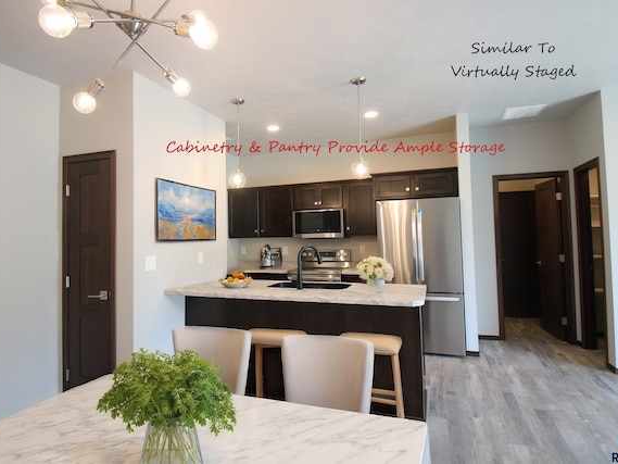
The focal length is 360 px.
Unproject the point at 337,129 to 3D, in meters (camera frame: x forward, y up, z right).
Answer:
(4.57, 1.30, 0.35)

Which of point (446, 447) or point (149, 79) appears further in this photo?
point (149, 79)

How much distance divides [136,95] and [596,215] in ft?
18.8

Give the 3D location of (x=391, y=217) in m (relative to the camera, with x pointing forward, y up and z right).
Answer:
(4.28, 0.17, 0.97)

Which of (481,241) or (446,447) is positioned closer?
(446,447)

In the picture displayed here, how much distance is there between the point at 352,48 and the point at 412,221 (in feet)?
7.09

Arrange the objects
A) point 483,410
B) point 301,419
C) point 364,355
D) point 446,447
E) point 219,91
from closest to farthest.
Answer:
1. point 301,419
2. point 364,355
3. point 446,447
4. point 483,410
5. point 219,91

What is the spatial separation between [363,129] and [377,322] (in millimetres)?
2753

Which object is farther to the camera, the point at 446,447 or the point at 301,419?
the point at 446,447

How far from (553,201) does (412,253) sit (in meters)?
2.08

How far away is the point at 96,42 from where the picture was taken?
2.43 meters

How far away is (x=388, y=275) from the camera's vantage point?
2673mm

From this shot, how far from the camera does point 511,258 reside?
5965 millimetres

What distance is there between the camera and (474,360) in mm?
3903

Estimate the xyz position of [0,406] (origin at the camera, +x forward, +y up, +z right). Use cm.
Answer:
(262, -132, -232)

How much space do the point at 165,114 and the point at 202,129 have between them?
0.57 meters

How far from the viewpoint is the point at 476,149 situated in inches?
185

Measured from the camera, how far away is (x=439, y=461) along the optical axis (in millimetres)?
2138

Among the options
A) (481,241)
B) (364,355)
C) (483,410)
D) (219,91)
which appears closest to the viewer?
(364,355)

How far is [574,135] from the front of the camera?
4260mm

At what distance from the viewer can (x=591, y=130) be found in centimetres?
381

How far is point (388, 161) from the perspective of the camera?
5.13 meters

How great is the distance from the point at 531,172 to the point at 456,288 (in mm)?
1842
